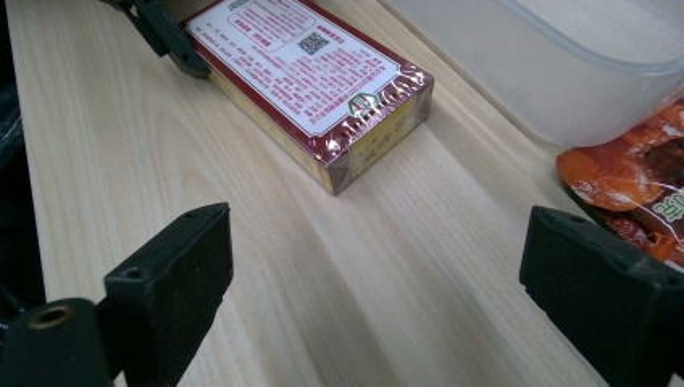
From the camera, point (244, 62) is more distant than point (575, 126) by 2.9 centimetres.
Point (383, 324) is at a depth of 12.1 centimetres.
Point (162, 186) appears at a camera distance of 15.8 centimetres.
